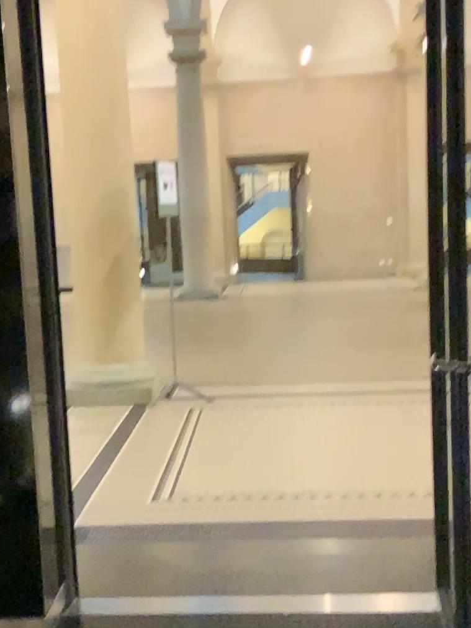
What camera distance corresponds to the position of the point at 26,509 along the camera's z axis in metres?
3.23

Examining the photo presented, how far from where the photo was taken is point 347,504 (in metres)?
4.52

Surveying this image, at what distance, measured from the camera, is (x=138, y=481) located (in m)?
4.90

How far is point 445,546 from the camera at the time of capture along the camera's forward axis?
10.9 ft

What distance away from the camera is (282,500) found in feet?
15.1

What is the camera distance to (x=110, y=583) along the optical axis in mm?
3823
